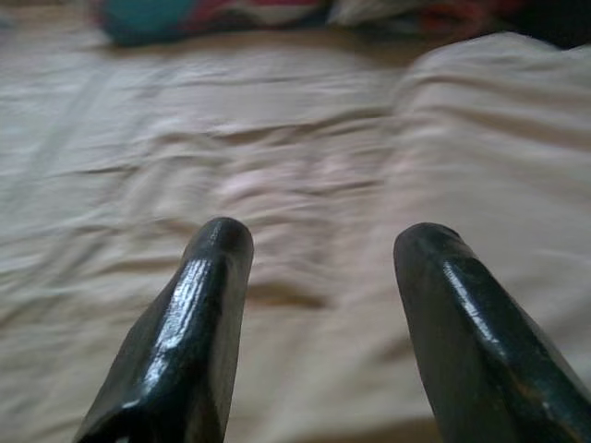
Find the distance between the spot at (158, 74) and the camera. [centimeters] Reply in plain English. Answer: From where the picture was taken, the spot at (158, 74) is about 78.2 cm away.
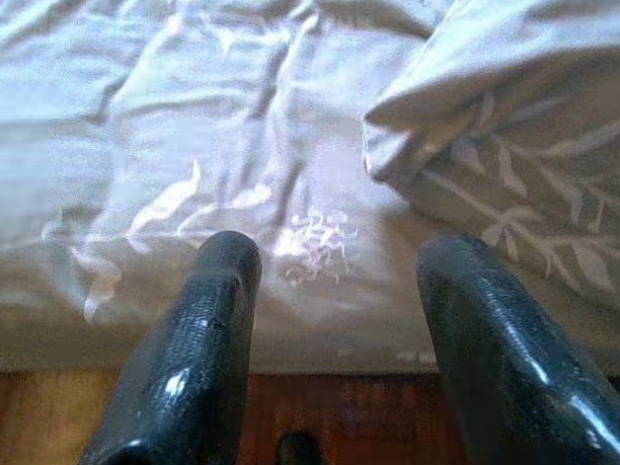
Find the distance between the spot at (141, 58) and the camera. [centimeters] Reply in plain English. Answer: From where the picture was taken, the spot at (141, 58) is about 34.5 cm away.
